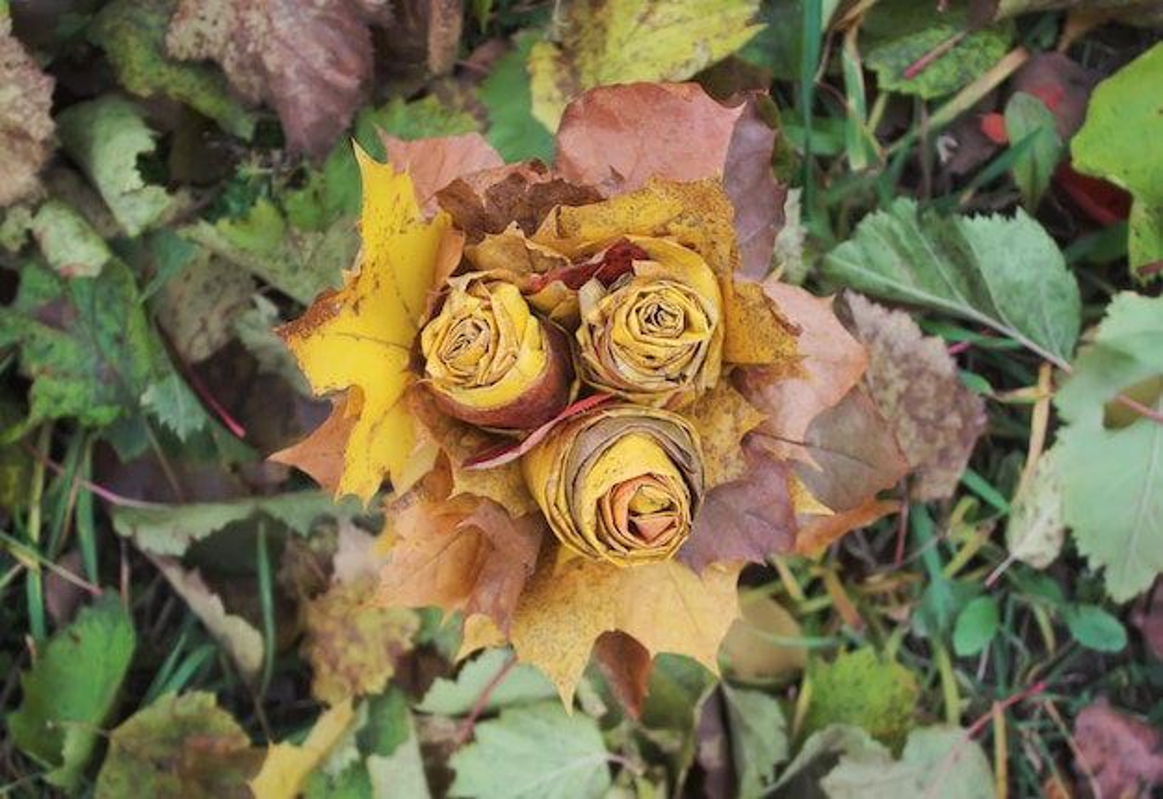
- range the autumn leaf bouquet at pixel (576,379) to the withered leaf at pixel (679,153) (centimetres): 9
- the green leaf at pixel (966,272) → the yellow leaf rose at pixel (619,484) length (centimetres): 28
- spatial distance the spot at (861,445) to the yellow maple leaf at pixel (376,333) (centimetres): 21
- camera range to the yellow maple leaf at pixel (376,333) (centimetres): 53
